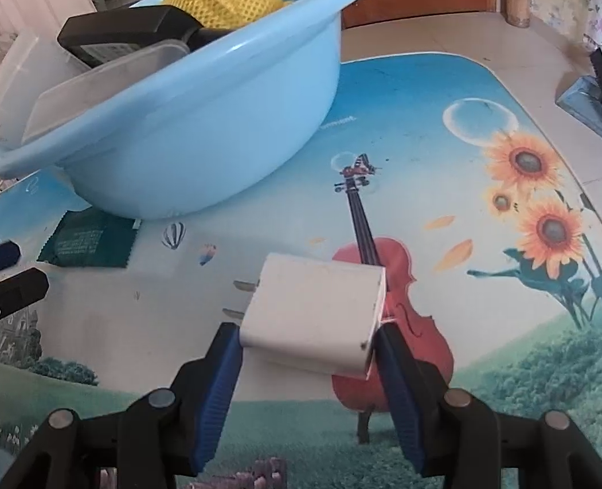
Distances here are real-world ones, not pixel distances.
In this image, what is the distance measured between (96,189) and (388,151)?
15.4 cm

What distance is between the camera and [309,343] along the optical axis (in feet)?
0.361

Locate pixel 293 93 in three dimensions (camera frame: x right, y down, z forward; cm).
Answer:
(-0.3, -6.7, 14.5)

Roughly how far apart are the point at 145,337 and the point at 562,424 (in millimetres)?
167

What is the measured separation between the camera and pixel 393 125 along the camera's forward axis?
197mm

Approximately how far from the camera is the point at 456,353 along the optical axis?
11.8 cm

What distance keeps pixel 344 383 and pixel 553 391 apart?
0.081 metres

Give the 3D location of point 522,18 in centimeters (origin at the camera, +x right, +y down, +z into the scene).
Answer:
(105.1, -107.4, 116.7)

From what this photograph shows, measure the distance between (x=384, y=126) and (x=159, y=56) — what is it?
134 mm

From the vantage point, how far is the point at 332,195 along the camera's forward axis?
0.579 ft

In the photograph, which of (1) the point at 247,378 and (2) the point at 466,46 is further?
(2) the point at 466,46

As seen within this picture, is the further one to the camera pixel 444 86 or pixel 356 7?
pixel 356 7

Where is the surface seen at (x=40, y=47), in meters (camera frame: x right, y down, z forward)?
(-0.130, -0.097, 0.118)

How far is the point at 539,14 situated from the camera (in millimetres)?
1092

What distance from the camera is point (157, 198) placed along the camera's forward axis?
6.31 inches

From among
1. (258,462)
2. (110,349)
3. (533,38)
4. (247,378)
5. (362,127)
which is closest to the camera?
(258,462)

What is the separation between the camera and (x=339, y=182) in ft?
0.593

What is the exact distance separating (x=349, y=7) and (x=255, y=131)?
159.7 centimetres

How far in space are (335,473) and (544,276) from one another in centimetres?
11.5

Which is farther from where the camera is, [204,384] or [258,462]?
[258,462]

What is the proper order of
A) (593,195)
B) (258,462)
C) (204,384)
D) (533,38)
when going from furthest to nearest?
(533,38), (593,195), (258,462), (204,384)

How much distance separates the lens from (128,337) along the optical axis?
156 millimetres

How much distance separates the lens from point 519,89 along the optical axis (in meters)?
0.970
